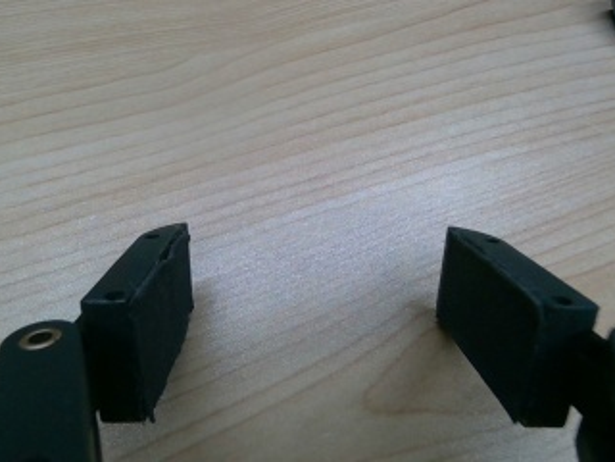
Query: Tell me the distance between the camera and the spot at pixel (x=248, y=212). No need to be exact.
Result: 12 cm.
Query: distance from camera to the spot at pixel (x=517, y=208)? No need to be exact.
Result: 13 cm.
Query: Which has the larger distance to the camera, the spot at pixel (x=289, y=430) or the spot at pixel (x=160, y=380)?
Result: The spot at pixel (x=289, y=430).
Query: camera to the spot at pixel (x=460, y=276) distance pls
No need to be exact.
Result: 9 cm.
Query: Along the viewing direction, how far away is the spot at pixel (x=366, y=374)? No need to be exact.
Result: 10 cm.
